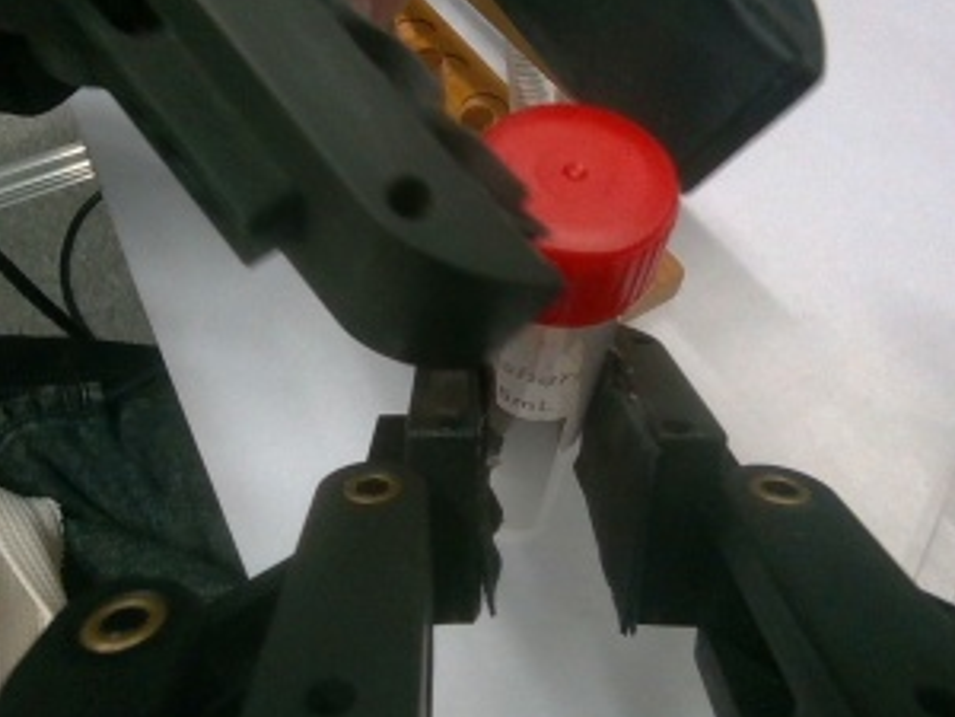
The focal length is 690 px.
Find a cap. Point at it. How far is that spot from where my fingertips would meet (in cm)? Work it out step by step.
Where the fingertips would meet: pixel (521, 383), depth ≈ 11.2 cm
Cap: pixel (593, 167), depth ≈ 5.3 cm
Forward = object depth - fingertip depth = 5.3 - 11.2 = -5.9 cm
Right of the fingertips ≈ 0.1 cm
Down from the fingertips ≈ -2.0 cm
Total distance = √(forward² + right² + down²) = √((-5.9)² + 0.1² + (-2.0)²) = 6.2 cm
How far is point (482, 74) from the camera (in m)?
0.286
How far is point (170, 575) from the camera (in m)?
0.248
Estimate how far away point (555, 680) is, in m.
0.181
